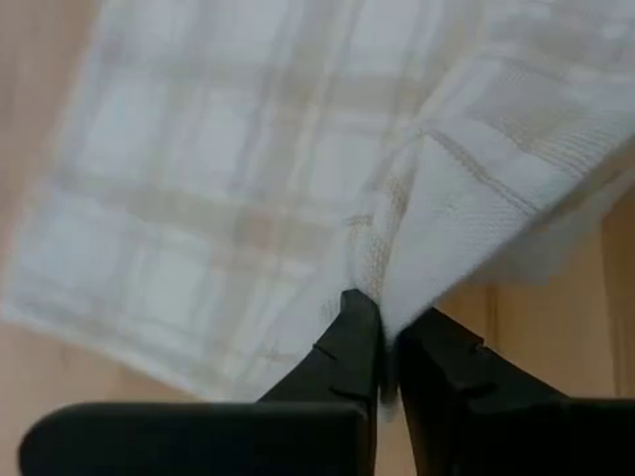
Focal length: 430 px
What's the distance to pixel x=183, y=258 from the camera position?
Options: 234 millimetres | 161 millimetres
234 millimetres
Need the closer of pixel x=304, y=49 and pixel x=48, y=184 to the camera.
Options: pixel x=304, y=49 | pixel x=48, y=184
pixel x=304, y=49
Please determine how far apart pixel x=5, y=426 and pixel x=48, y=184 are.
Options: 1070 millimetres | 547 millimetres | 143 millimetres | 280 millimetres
143 millimetres
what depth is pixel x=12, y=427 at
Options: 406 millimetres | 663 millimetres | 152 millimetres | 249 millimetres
249 millimetres
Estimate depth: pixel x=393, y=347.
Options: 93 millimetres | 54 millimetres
93 millimetres
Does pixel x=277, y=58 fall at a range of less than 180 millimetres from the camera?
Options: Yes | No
No
